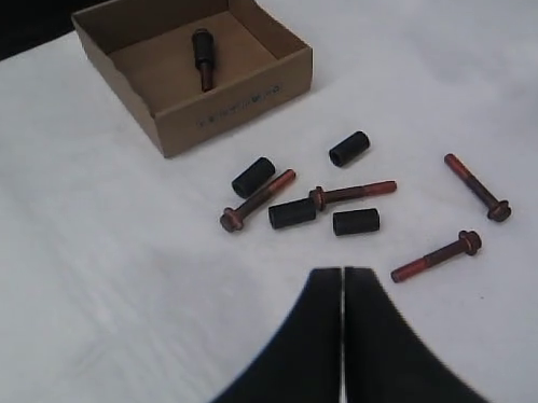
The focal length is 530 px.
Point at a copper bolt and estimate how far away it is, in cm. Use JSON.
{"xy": [232, 220], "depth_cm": 39.6}
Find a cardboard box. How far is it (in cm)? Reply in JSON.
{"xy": [136, 35], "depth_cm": 51.3}
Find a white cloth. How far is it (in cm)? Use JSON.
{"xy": [132, 307], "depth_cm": 36.3}
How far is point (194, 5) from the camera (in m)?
0.534
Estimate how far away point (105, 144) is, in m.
0.445
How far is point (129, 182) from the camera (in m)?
0.424
